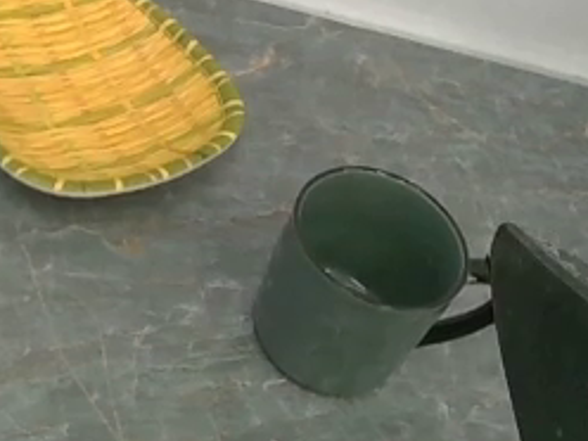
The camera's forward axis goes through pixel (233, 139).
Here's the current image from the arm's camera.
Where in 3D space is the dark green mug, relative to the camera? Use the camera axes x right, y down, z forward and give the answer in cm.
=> [7.5, 6.8, 51.0]
